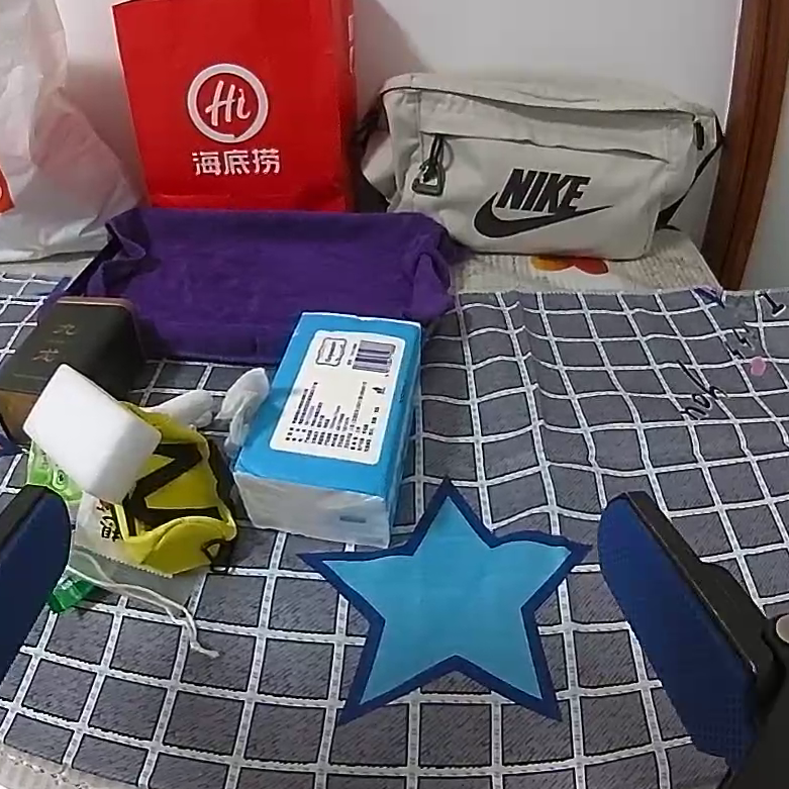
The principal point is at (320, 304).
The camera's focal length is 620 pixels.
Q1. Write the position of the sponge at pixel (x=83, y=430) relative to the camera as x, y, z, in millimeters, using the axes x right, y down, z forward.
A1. (-138, 64, 318)

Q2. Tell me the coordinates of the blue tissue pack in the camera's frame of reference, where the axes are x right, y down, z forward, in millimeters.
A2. (-6, 80, 348)

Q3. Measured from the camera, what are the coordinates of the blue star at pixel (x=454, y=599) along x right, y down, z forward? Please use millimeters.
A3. (66, 160, 319)

